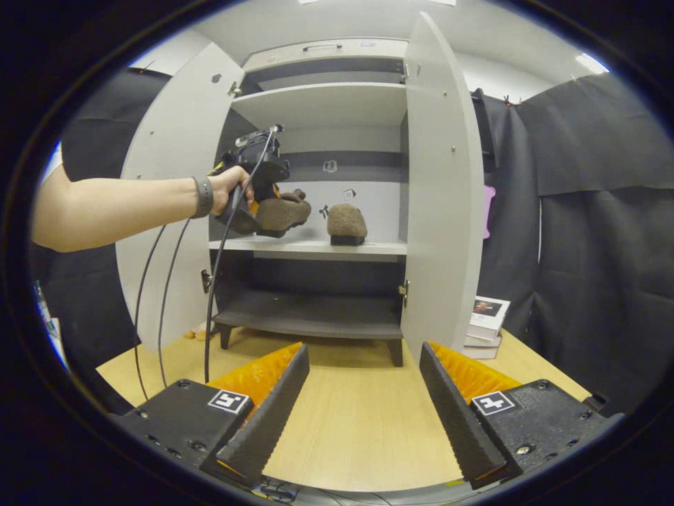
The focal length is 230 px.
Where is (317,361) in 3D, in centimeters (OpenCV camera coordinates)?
(-5.5, 30.4, 50.0)

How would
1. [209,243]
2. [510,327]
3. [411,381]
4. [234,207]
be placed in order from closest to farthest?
[234,207] < [411,381] < [209,243] < [510,327]

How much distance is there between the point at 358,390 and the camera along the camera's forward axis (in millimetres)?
385

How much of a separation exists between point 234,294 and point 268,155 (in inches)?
18.42

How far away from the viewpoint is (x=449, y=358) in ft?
0.366

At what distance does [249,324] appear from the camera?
0.471 metres

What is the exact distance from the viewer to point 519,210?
81.5 centimetres

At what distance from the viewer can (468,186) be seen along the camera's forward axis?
0.591 ft

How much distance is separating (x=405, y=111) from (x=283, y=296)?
72.9 centimetres

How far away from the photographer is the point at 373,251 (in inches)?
16.99

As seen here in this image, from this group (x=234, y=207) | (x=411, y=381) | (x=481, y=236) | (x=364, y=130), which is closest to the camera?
(x=481, y=236)

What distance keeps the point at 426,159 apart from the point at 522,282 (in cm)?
104.1

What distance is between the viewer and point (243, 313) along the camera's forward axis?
20.52 inches

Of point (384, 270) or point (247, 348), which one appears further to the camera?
point (384, 270)

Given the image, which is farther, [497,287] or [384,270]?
[497,287]

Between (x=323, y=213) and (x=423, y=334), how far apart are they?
544mm

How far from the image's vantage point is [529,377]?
31.7 cm

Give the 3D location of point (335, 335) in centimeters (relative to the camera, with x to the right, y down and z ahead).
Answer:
(-0.7, 19.4, 44.0)

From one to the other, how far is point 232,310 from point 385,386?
0.428 metres

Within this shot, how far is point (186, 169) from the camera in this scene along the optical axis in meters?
0.370

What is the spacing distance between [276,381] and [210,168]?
55.8 cm

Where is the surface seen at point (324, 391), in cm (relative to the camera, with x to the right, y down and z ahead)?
(-3.7, 32.3, 38.3)

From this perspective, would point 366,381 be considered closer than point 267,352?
Yes
